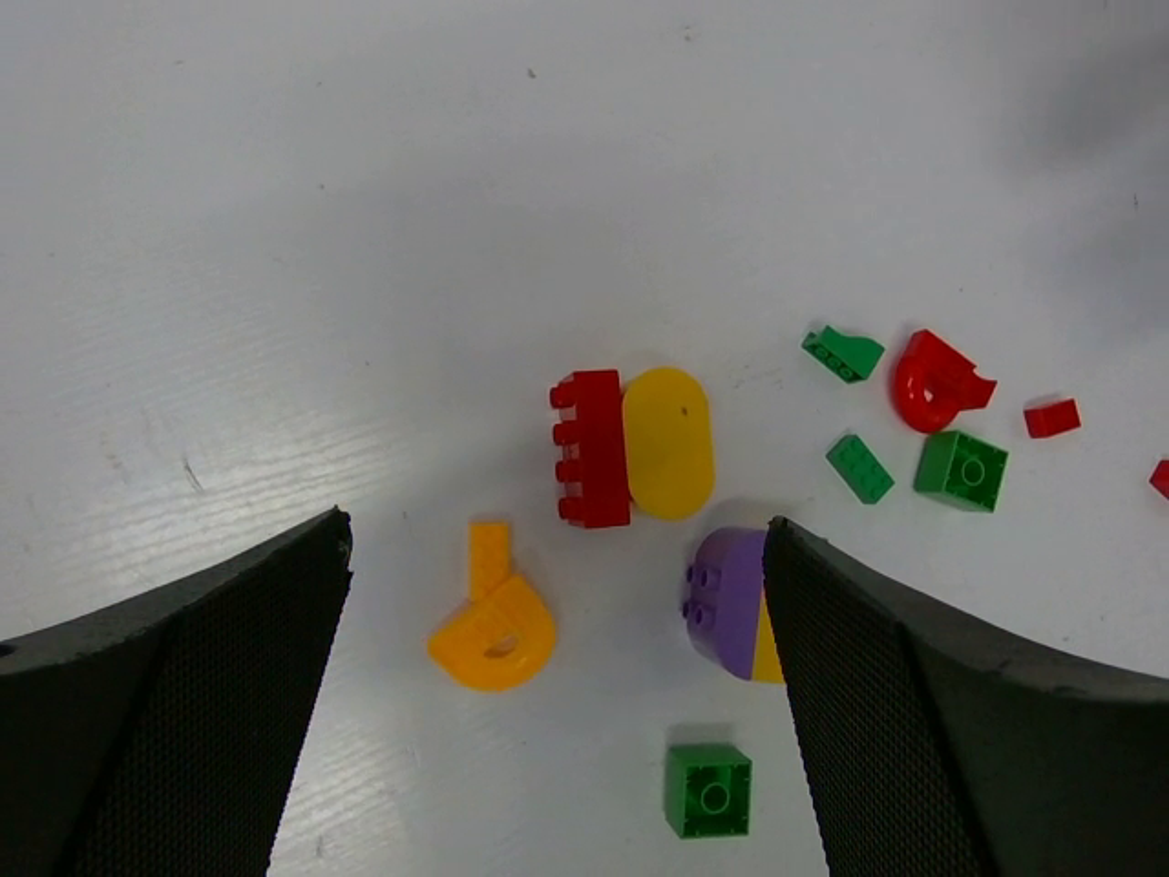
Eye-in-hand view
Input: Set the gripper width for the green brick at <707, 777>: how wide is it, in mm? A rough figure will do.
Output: 36
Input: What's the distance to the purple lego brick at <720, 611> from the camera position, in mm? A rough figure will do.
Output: 299
